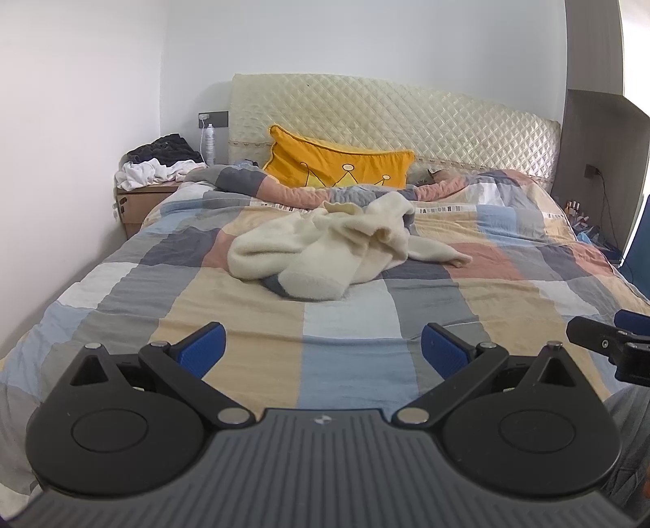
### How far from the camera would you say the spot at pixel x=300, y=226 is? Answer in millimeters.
789 millimeters.

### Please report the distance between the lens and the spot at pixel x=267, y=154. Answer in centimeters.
145.8 centimeters.

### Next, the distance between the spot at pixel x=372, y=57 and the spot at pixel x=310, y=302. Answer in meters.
1.366 meters.

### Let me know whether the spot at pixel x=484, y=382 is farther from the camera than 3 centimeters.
Yes.

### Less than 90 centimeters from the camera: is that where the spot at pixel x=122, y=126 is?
No.

